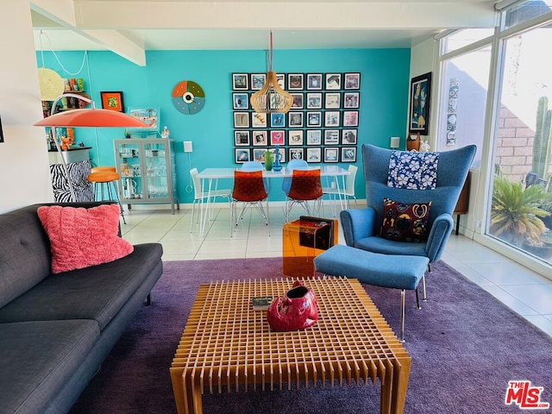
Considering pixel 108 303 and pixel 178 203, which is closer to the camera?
pixel 108 303

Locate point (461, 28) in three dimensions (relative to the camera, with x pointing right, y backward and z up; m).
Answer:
(1.88, -3.67, 1.82)

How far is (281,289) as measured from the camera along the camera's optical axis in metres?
1.92

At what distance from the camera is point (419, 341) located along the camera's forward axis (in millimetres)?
2082

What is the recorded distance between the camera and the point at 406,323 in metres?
2.28

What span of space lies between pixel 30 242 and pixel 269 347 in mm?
1567

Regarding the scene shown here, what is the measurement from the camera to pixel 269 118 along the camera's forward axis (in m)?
5.77

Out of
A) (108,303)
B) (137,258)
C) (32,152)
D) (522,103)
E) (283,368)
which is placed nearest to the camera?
(283,368)

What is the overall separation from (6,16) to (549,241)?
4457 millimetres

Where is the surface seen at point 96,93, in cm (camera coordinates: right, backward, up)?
(-279, -561, 176)

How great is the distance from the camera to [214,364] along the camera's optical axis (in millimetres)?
1297

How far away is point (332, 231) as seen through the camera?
3.04 metres

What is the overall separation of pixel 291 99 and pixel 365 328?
10.9 feet

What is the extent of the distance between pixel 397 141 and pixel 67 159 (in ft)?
15.6

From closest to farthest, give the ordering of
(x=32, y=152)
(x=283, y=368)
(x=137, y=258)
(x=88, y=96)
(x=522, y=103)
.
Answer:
(x=283, y=368), (x=137, y=258), (x=32, y=152), (x=522, y=103), (x=88, y=96)

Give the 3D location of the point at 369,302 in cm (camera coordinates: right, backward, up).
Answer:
(45, -174, -46)

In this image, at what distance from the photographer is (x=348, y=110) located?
19.0 ft

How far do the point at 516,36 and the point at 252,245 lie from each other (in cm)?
329

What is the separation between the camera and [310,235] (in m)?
3.10

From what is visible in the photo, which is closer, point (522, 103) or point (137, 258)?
point (137, 258)

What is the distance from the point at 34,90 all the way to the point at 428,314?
3.29m

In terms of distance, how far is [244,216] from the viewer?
17.5 ft

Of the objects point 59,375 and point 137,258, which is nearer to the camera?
point 59,375
